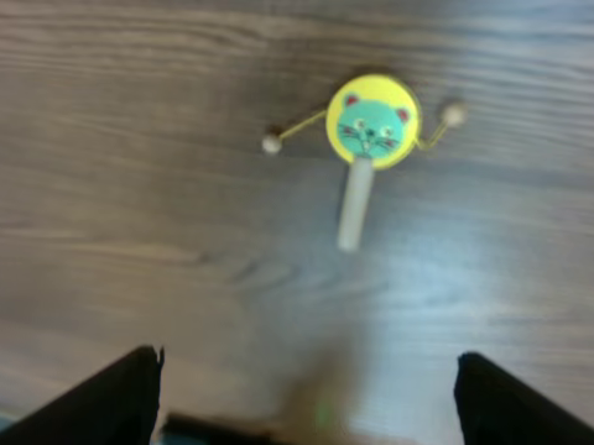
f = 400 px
Operator: Depth comparison between point (97, 210) and point (436, 235): which is farther?
A: point (97, 210)
B: point (436, 235)
Robot: A
Operator: Say how far point (172, 234) is from point (436, 235).
A: 8.6 cm
B: 18.9 cm
C: 1.8 cm
D: 3.9 cm
Robot: B
Operator: Estimate depth: point (389, 287).
A: 13.2 cm
B: 27.7 cm
Robot: B
Operator: Work out how much farther point (215, 397) lies from the camera than point (427, 391) does.
A: 7.2 cm
B: 12.8 cm
C: 40.9 cm
D: 22.9 cm
Robot: A
Operator: how about point (172, 234), is it farther than 15 cm from the camera
A: No
B: Yes
Robot: B
